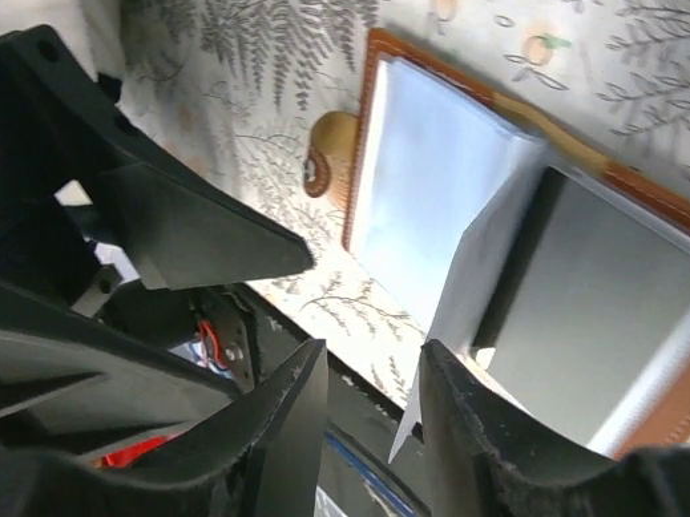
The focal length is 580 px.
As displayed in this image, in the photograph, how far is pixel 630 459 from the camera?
3.2cm

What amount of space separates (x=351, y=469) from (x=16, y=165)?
0.823ft

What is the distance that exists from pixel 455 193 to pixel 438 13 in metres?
0.06

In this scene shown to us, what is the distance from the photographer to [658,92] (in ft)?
0.46

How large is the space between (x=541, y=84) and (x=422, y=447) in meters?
0.19

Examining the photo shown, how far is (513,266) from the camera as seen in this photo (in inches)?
7.29

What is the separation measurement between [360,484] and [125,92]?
1.141ft

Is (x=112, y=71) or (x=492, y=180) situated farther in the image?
(x=112, y=71)

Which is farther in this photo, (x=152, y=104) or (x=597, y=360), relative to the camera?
(x=152, y=104)

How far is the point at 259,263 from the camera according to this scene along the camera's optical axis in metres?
0.21

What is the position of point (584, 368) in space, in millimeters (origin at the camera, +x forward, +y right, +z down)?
(174, 75, 34)

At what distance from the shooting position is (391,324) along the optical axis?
0.27 m

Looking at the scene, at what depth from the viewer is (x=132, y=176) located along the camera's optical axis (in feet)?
0.66

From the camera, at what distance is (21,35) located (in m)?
0.19

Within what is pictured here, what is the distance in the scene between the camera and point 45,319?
5.65 inches

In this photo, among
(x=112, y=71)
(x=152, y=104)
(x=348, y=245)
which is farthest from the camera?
(x=152, y=104)

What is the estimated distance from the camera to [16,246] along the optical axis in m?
0.20

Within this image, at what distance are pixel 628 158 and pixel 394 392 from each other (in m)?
0.17

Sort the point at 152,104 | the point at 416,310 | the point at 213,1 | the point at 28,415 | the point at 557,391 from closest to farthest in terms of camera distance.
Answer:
the point at 28,415 → the point at 557,391 → the point at 416,310 → the point at 213,1 → the point at 152,104

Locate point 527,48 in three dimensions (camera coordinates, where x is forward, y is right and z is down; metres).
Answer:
(0.167, 0.053, -0.061)

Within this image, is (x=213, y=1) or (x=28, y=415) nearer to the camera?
(x=28, y=415)

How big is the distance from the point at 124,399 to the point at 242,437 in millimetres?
85

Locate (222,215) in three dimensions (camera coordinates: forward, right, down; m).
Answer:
(0.201, -0.042, -0.014)
